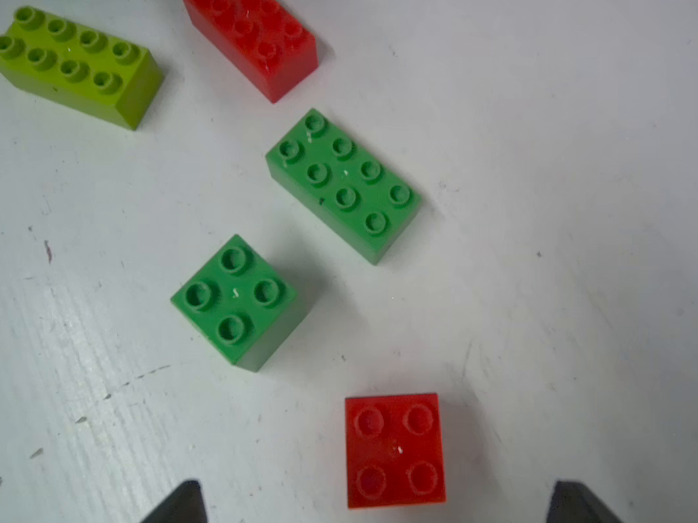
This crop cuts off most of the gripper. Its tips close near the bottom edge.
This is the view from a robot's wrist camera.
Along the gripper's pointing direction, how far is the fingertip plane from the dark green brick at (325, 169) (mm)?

About 122 mm, forward only.

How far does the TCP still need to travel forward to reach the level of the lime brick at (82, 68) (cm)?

I'd say 14.6 cm.

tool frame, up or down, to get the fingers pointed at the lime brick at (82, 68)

To aim directly at the lime brick at (82, 68), the end effector must shift, in its own frame, up.

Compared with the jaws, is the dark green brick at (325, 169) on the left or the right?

Left.

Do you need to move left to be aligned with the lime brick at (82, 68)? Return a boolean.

true

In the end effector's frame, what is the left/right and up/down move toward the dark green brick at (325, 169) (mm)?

The gripper should go 21 mm to the left and 35 mm up.

